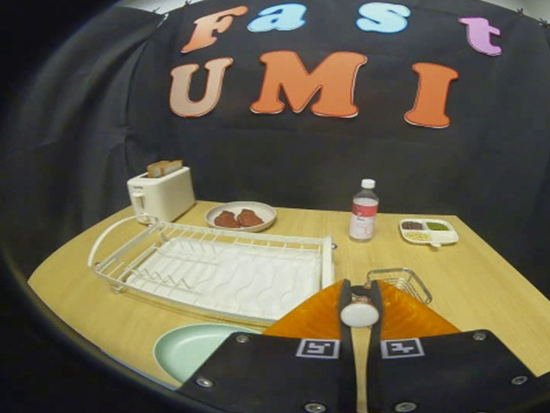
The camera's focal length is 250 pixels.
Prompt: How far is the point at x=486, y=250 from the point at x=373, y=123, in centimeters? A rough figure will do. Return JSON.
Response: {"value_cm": 53}

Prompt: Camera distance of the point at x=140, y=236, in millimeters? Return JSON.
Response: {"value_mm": 507}

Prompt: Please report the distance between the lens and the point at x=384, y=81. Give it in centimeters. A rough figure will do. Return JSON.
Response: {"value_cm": 62}

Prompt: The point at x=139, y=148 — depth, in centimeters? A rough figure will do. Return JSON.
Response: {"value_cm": 99}

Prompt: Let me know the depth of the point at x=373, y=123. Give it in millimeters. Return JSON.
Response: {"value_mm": 678}

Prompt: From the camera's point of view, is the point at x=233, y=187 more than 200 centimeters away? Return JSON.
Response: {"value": false}

